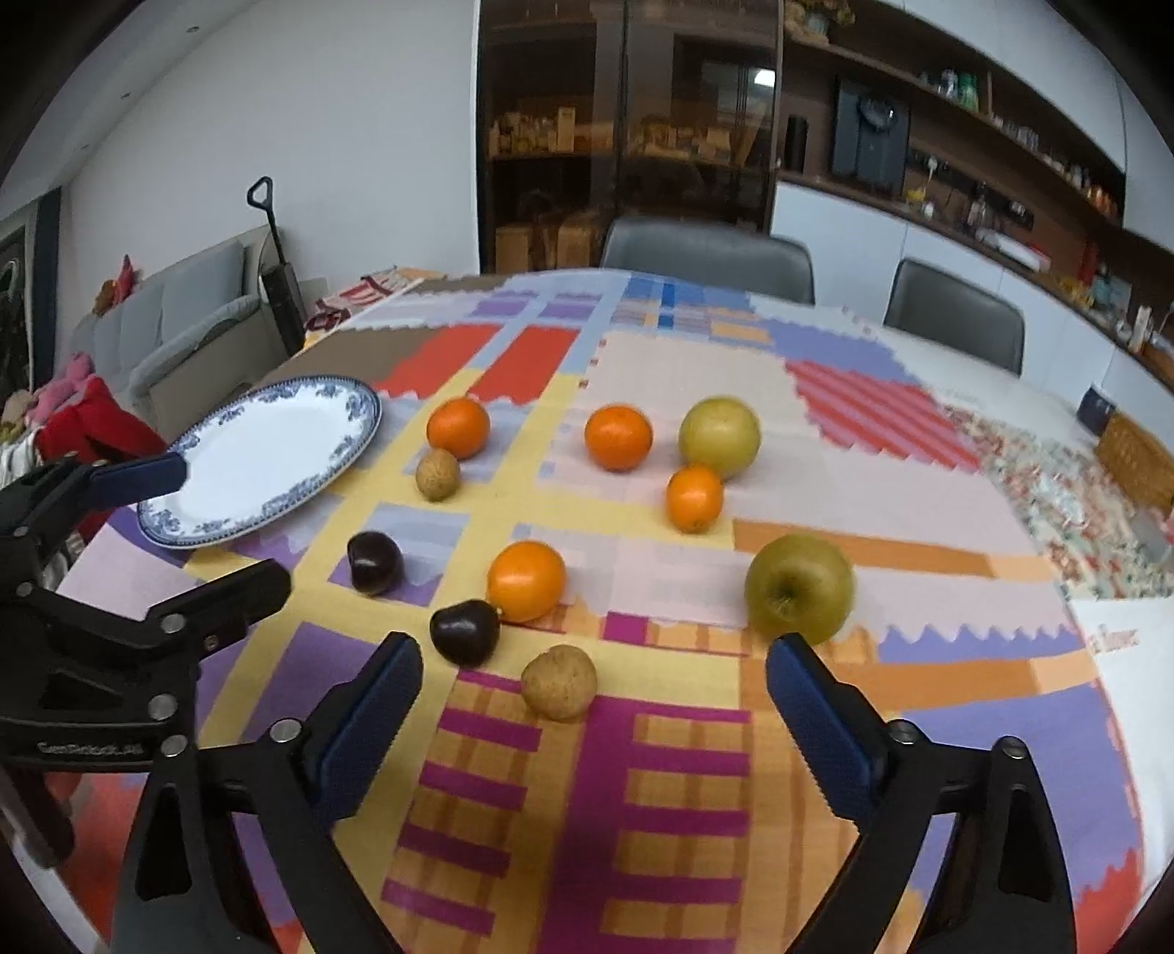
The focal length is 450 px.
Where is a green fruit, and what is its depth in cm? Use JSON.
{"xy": [800, 584], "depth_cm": 16.1}
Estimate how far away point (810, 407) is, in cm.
35.2
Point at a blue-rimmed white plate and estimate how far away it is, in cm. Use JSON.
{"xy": [271, 448], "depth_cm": 27.8}
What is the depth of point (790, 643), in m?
0.099
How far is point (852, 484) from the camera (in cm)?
27.3
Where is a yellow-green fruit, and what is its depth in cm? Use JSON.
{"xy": [438, 472], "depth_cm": 23.6}
